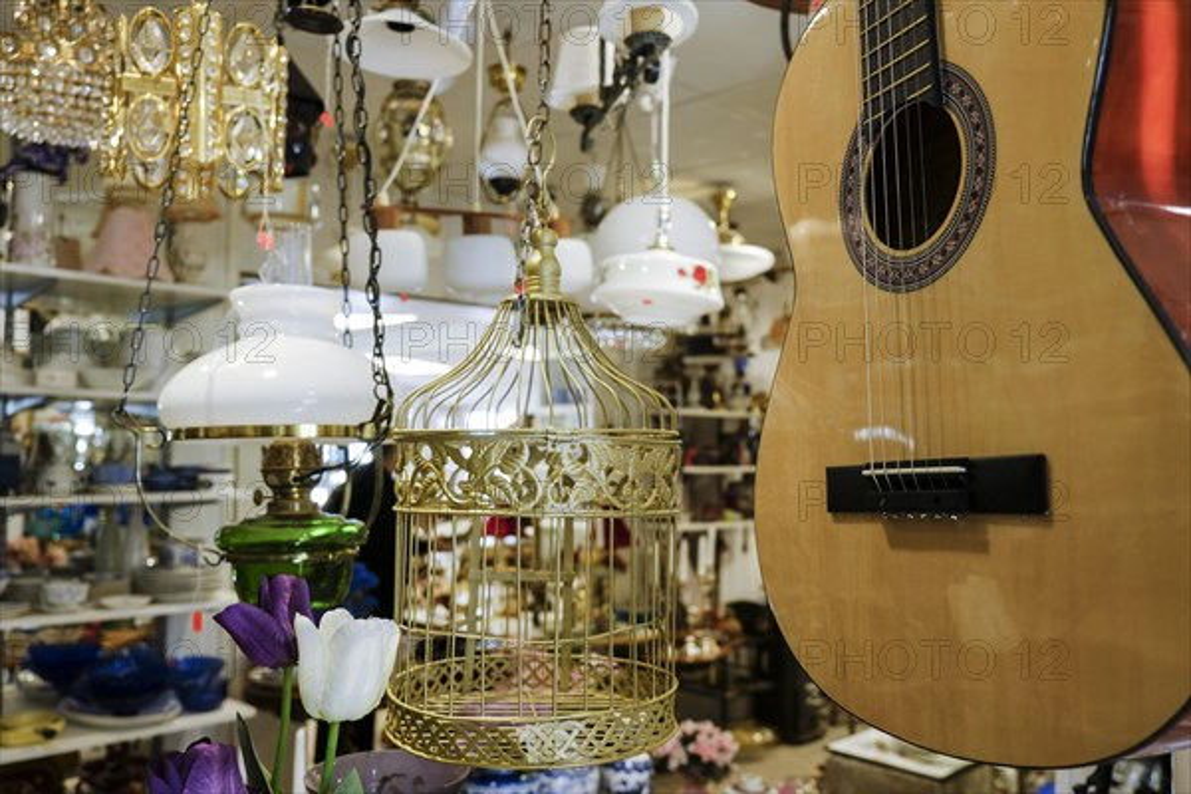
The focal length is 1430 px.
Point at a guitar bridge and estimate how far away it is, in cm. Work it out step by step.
Location: (941, 487)
Opposite edges: (828, 491), (1049, 485)
Span in the image = sqrt((1049 - 828)^2 + (491 - 485)^2) = 221 px
Actual span: about 17.7 cm
Depth = focal length * actual span / span in the image = 1430 * 17.7 / 221 = 114.5 cm
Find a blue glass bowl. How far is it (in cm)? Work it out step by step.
Location: (124, 681)
Opposite edges: (76, 695), (165, 667)
Span in the image = sqrt((165 - 76)^2 + (695 - 667)^2) = 93 px
Actual span: about 16.5 cm
Depth = focal length * actual span / span in the image = 1430 * 16.5 / 93 = 253.7 cm
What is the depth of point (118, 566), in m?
2.923
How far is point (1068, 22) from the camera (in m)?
1.110
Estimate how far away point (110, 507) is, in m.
2.941
